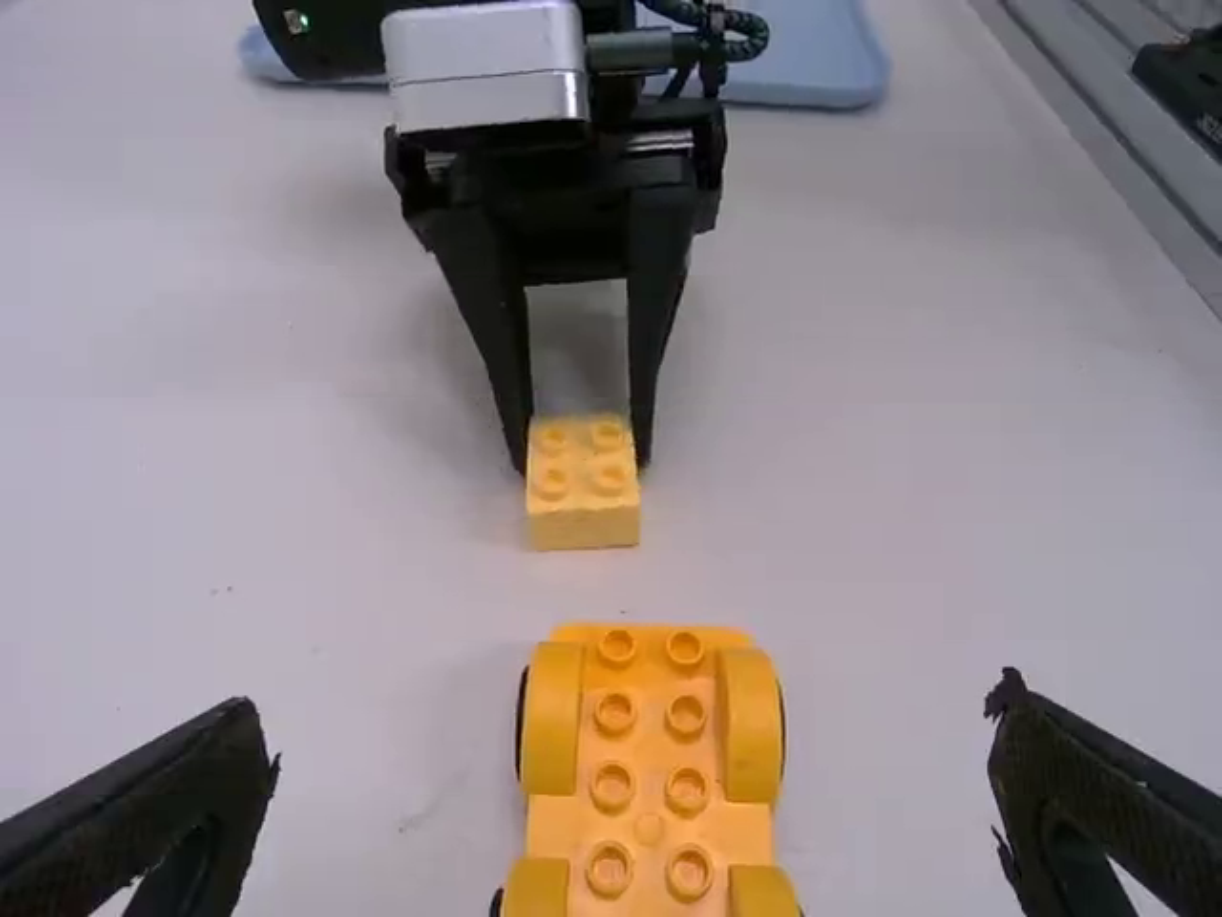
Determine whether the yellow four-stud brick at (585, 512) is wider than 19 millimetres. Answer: yes
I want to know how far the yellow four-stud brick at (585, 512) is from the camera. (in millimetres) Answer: 212 millimetres
